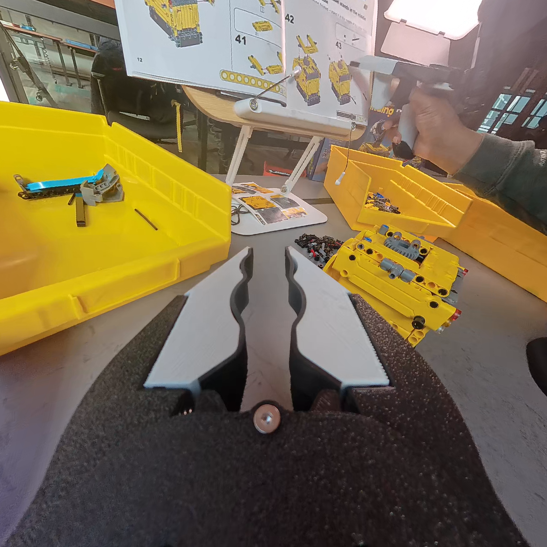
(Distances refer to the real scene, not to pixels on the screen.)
how far apart the spot at (312, 56) and the spot at (410, 169) 41.3 cm
For this image, is the camera closer to the spot at (72, 247) or not, when compared with the spot at (307, 359)? No
Is the spot at (410, 169) further back in the scene than the spot at (312, 56)? Yes
In terms of distance from the camera, does the spot at (526, 24) exceed the spot at (372, 347)? Yes
distance from camera to the spot at (240, 167)? 292.0 cm
Quick check: how far is the spot at (526, 24) from the spot at (372, 347)? 45.7 cm
